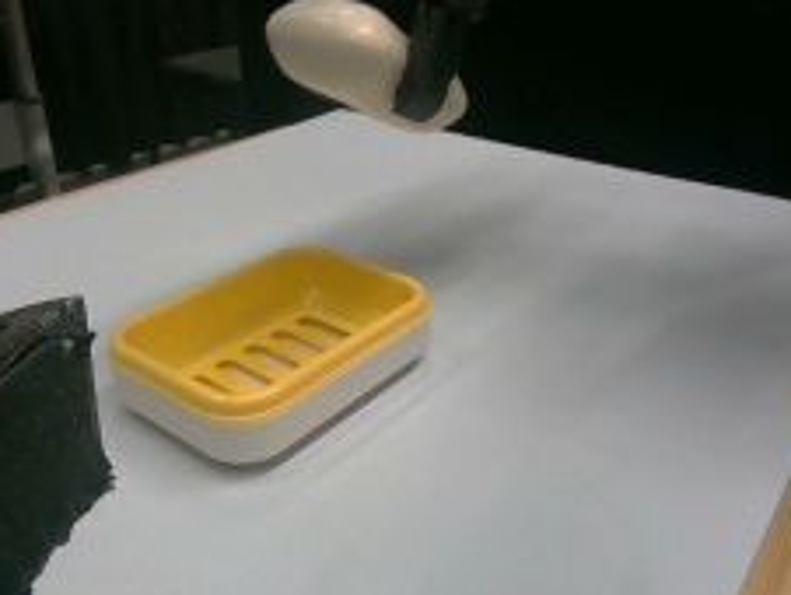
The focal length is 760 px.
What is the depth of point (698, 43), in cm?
64.5
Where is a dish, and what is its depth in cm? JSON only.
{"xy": [271, 344], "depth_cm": 36.2}
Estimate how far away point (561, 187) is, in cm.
59.7
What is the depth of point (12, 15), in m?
1.684
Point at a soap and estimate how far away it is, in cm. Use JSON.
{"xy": [348, 54], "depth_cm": 26.2}
